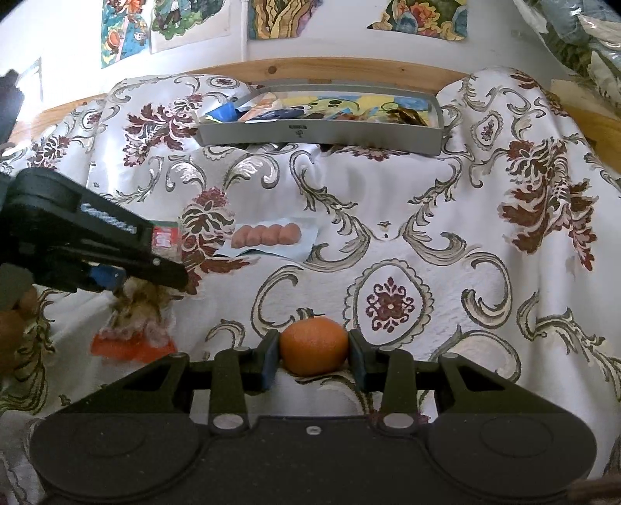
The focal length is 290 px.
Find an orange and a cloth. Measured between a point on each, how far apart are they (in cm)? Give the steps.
Orange: at (315, 344), depth: about 11.8 cm
Cloth: at (484, 251), depth: about 20.7 cm
Difference in the image plane: about 14.5 cm
Depth difference = 20.7 - 11.8 = 8.9 cm
Straight-line distance = sqrt(difference in the image plane^2 + depth difference^2) = sqrt(14.5^2 + 8.9^2) = 17.0 cm
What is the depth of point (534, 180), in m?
0.221
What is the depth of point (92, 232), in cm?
10.2
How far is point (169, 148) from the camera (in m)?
0.374
